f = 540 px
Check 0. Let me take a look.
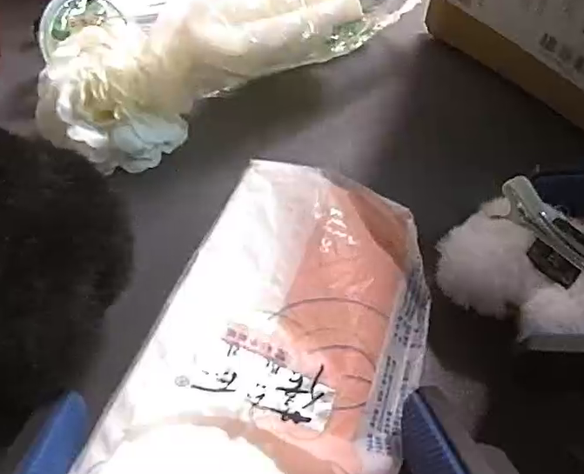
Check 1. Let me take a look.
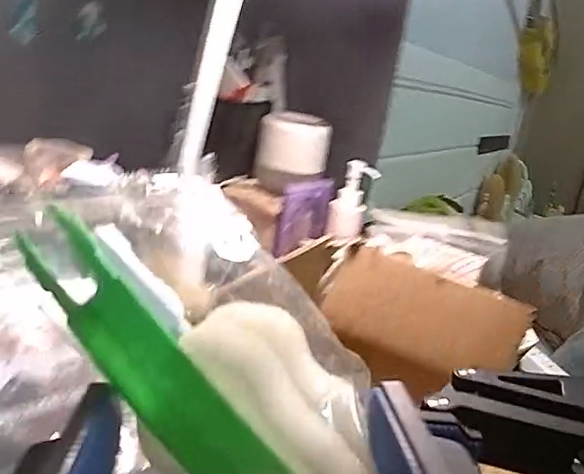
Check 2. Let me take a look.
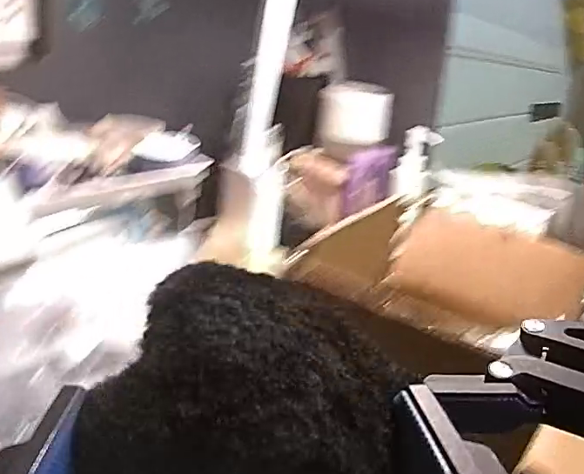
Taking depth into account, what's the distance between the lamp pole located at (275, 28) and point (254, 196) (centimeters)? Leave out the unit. 17
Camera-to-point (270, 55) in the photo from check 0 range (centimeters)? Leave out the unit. 18
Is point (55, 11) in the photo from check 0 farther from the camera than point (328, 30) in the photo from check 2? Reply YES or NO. NO
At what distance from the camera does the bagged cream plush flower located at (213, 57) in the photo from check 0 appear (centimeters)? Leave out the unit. 16
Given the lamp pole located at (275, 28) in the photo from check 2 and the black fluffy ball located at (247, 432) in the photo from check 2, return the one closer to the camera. black fluffy ball
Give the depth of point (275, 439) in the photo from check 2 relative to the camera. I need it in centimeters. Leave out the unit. 10
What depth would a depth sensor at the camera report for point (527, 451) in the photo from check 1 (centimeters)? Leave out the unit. 14
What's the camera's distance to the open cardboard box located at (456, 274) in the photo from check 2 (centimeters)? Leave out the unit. 38
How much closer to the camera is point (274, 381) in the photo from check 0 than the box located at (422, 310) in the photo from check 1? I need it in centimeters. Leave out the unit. 26
